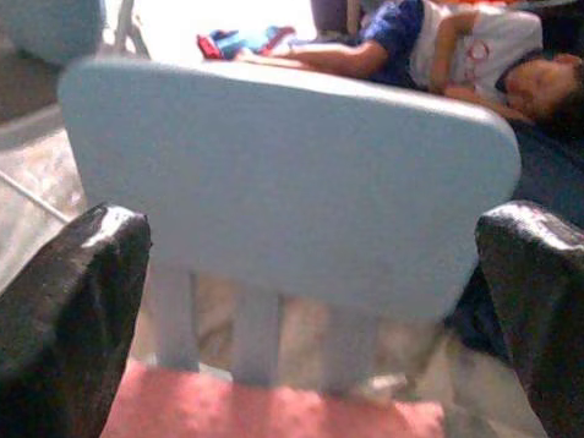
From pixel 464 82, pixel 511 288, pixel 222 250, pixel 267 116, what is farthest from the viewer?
pixel 464 82

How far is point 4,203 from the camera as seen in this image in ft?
3.94

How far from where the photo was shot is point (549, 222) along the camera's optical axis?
3.46 inches

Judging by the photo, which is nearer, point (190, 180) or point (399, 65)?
point (190, 180)

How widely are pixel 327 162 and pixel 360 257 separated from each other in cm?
8.2

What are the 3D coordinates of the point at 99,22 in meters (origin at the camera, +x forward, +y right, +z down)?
(0.852, -0.341, -0.348)

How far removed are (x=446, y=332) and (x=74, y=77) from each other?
0.78 m

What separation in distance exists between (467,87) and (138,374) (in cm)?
91.6

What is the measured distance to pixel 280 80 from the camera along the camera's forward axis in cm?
34.7

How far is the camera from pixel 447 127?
12.77 inches

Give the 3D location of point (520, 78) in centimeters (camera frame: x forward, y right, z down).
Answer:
(102.2, 47.1, -28.9)

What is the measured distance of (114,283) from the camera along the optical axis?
0.08 metres

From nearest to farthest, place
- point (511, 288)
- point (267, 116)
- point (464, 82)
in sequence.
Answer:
point (511, 288)
point (267, 116)
point (464, 82)

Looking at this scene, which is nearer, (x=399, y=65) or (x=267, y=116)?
(x=267, y=116)

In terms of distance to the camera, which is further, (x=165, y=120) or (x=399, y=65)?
(x=399, y=65)

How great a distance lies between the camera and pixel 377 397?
46.6 centimetres

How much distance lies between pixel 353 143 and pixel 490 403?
68.1 cm

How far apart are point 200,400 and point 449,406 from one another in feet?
1.76

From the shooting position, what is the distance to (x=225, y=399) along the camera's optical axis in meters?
0.46

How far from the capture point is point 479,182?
334mm

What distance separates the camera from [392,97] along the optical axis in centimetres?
33.3

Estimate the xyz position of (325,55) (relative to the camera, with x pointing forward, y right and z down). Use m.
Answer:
(1.115, 0.075, -0.371)

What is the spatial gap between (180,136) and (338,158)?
126 millimetres
